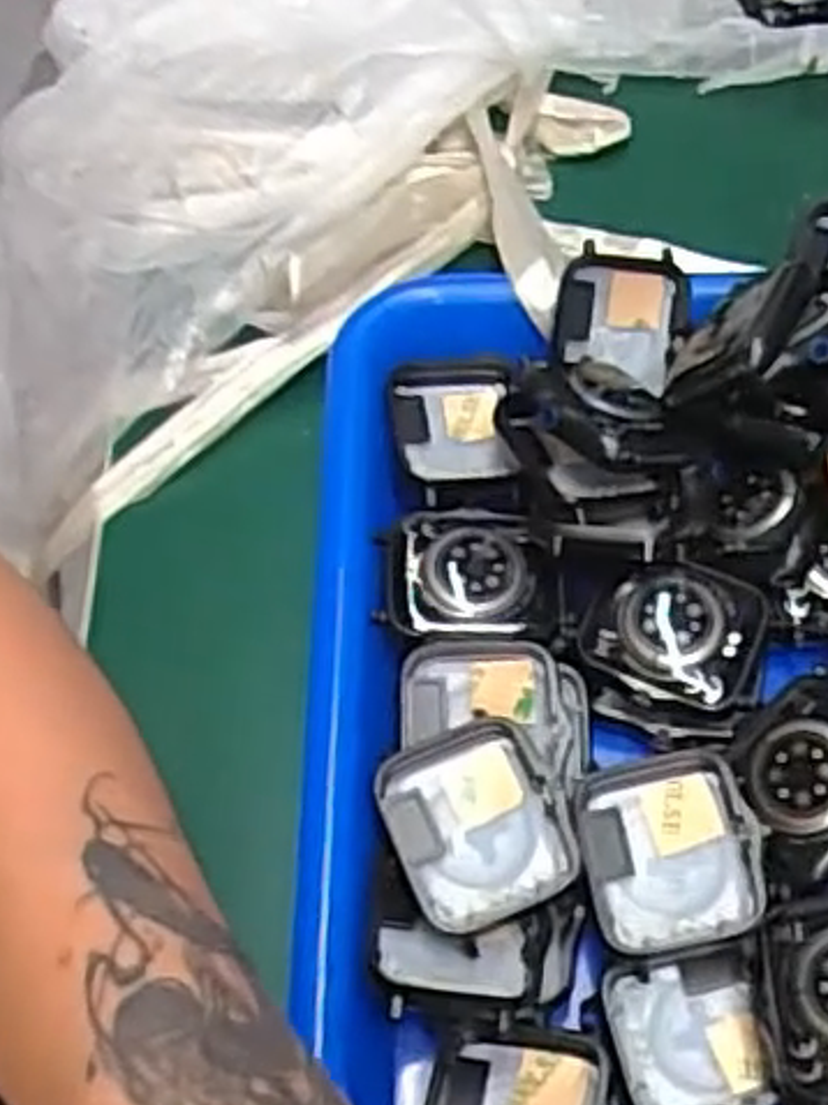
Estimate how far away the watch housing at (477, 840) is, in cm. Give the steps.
Edge pixels: (441, 736), (519, 915)
True size ≈ 4.3 cm
Size in the image = √((519 − 441)² + (915 − 736)²) = 195 px
Focal length ≈ 1380 px
Distance from the camera = focal length × true size ÷ size in the image = 1380 × 4.3 ÷ 195 = 30.4 cm
